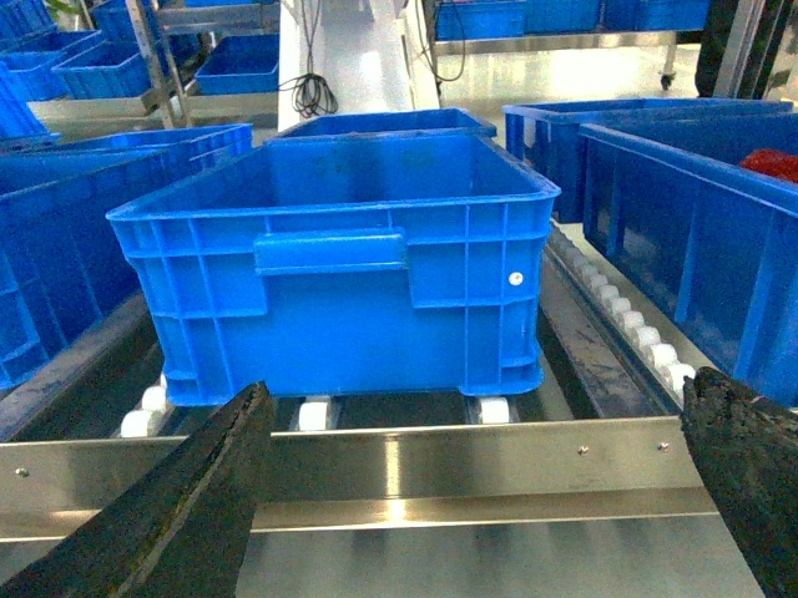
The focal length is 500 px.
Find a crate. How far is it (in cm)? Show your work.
Position in the image: (319, 264)
Endpoints: (139, 275), (539, 261)
Size in the image = √((539 − 139)² + (275 − 261)²) = 400 px
Actual size ≈ 29.3 cm
Depth = focal length × actual size ÷ size in the image = 500 × 29.3 ÷ 400 = 36.6 cm
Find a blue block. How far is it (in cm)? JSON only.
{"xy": [696, 227], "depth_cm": 45.4}
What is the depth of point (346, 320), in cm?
37.8
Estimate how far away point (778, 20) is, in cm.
91.3
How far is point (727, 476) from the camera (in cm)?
8.5
